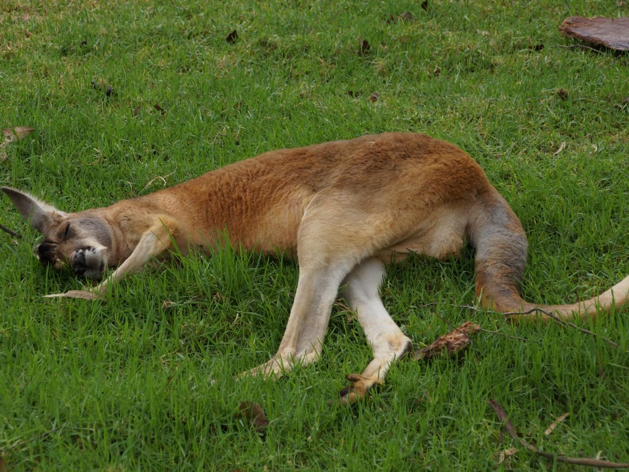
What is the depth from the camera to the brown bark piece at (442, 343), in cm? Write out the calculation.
Edge pixels: (416, 360), (478, 325)
True size parallel to the image plane ≈ 37.5 cm
Size in the image = √((478 - 416)² + (360 - 325)²) = 71 px
Focal length ≈ 1380 px
Distance from the camera = focal length · true size / size in the image = 1380 · 37.5 / 71 = 728.9 cm
